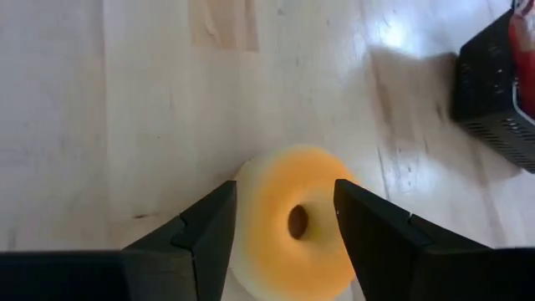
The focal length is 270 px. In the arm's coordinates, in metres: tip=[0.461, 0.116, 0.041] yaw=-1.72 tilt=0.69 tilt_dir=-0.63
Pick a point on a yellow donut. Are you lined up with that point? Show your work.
Yellow donut: at (288, 267)
Where the gripper would land if lowered vertically: (273, 199)
Offset right in the picture ≈ 0.008 m
Offset up in the picture ≈ -0.031 m
Picture right, in the arm's axes = (cos(yaw), sin(yaw)) = (cos(-1.72), sin(-1.72)) = (-0.149, -0.989)
Picture up, in the arm's axes = (-sin(yaw), cos(yaw)) = (0.989, -0.149)
Move = offset right · picture right + offset up · picture up = 0.008 · (-0.149, -0.989) + (-0.031) · (0.989, -0.149) = (-0.032, -0.003) m
Target = tip + move = (0.461, 0.116) + (-0.032, -0.003) = (0.429, 0.113) m
Distance to move = √((-0.032)² + (-0.003)²) = 0.032 m
Lined up (within 0.02 m)? 0.032 ≥ 0.02, so no
